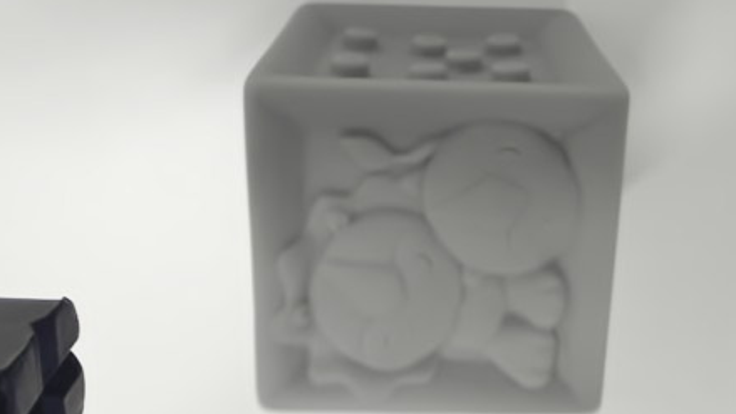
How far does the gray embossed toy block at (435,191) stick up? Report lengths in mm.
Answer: 52 mm.
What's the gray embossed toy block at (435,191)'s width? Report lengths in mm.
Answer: 54 mm.
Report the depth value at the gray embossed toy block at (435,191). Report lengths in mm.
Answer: 126 mm.
